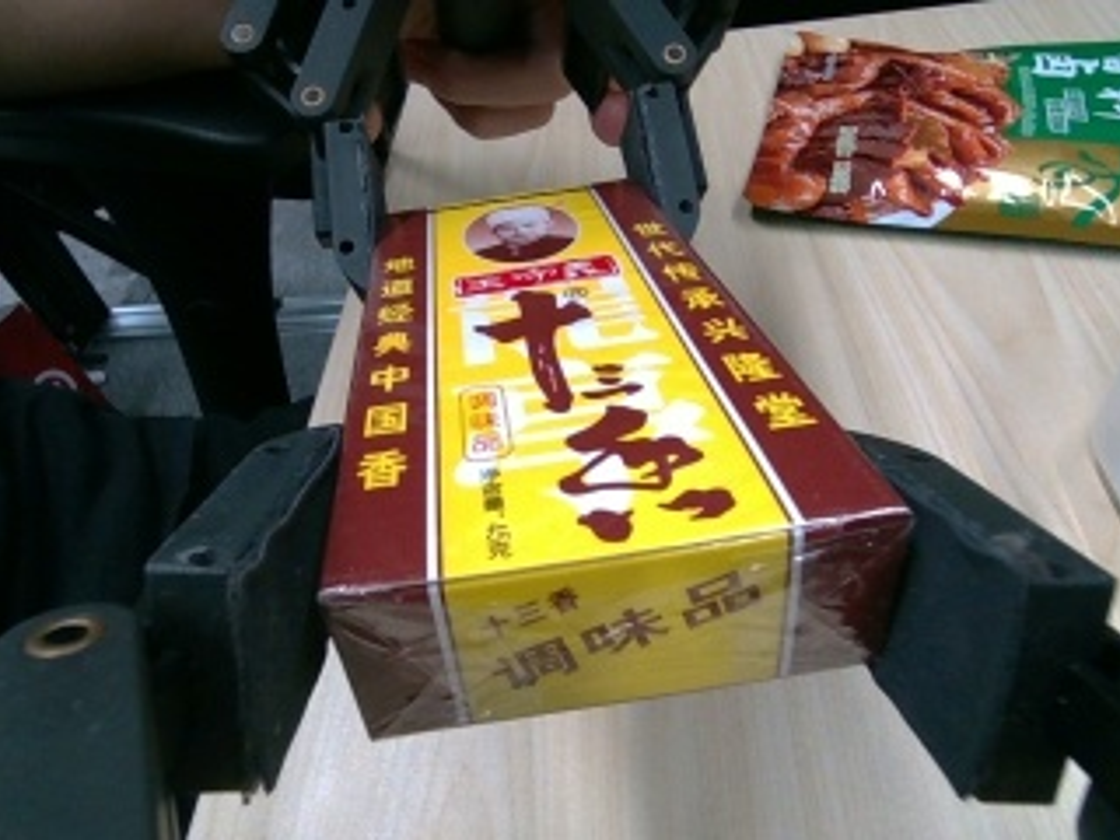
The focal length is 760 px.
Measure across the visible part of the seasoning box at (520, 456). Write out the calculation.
Actual span ≈ 5.4 cm
Edges: (342, 483), (823, 411)
Apparent span = √((823 - 342)² + (483 - 411)²) = 486 px
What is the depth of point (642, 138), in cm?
16.3
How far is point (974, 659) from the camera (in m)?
0.068
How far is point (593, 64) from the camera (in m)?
0.182
